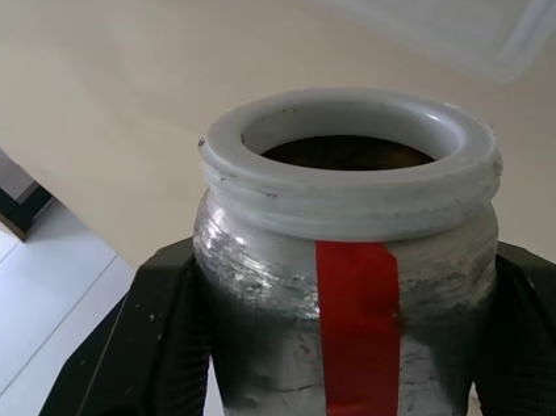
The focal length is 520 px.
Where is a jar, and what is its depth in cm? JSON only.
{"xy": [384, 173], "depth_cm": 6.3}
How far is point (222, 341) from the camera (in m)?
0.080
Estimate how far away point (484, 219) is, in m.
0.072
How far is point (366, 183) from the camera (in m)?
0.061
